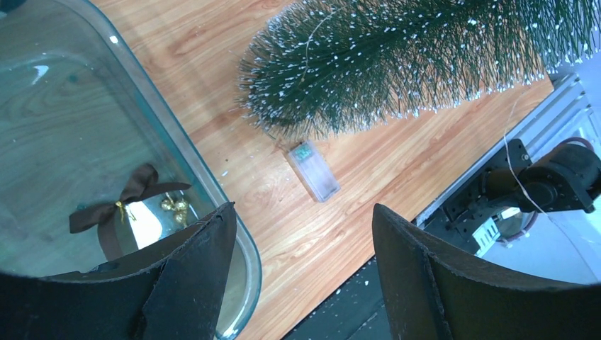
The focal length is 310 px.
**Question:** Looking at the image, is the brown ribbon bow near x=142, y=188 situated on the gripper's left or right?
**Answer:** left

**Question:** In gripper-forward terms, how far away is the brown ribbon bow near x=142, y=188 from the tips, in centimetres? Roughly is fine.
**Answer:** roughly 11cm

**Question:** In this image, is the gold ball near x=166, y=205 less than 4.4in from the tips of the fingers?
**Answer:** nope

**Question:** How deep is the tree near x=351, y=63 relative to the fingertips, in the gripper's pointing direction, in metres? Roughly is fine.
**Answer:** roughly 0.10m

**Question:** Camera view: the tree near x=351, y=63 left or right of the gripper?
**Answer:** right

